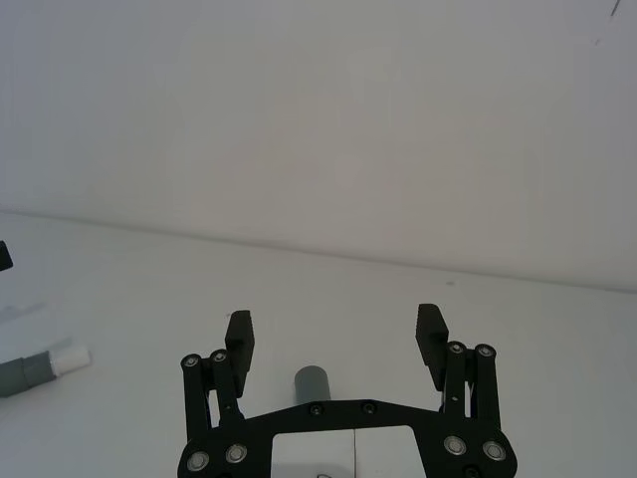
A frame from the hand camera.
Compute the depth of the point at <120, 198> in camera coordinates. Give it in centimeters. 58.4 cm
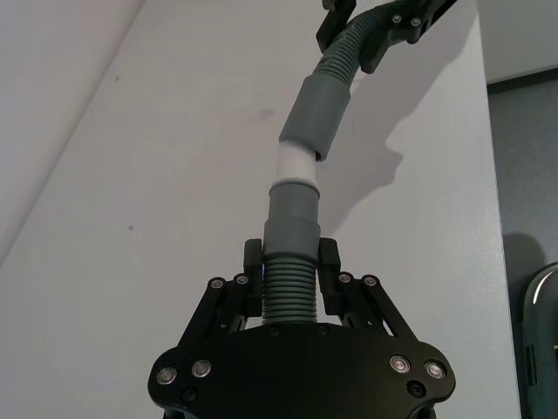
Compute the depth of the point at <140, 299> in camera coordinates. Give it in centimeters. 31.7 cm
